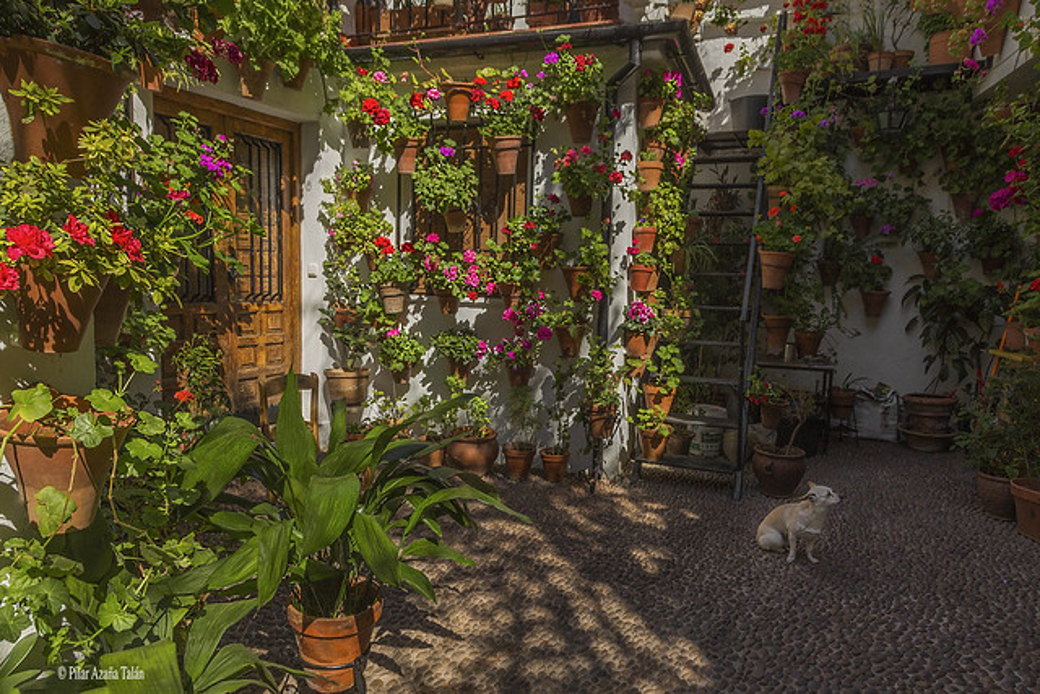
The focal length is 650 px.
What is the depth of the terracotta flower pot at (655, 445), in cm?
495.7
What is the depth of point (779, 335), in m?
6.24
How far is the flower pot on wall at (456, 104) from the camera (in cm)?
492.2
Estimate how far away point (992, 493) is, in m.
4.43
